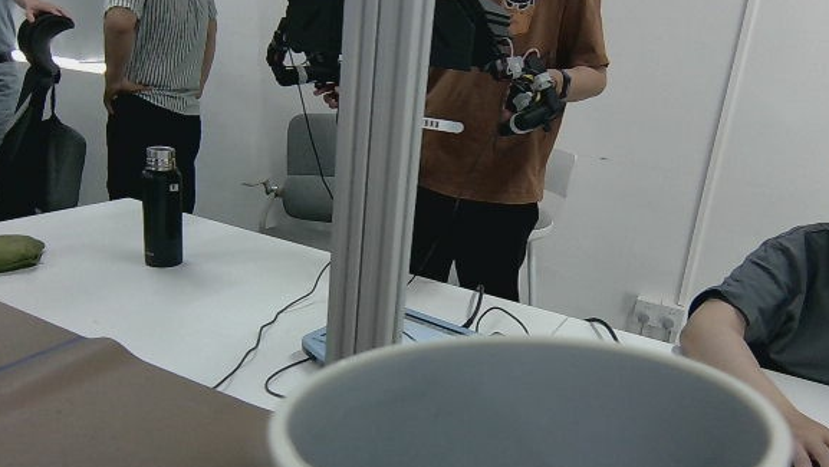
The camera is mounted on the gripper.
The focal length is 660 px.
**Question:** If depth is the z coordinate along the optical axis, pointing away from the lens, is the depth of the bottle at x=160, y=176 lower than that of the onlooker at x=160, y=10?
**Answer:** Yes.

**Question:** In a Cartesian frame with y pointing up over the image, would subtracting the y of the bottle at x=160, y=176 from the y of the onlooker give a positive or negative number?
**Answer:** Positive.

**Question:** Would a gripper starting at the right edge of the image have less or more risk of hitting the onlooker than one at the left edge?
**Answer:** Less.

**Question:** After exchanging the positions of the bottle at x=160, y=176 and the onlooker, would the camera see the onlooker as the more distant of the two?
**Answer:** No.

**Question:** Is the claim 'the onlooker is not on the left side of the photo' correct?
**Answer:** No.

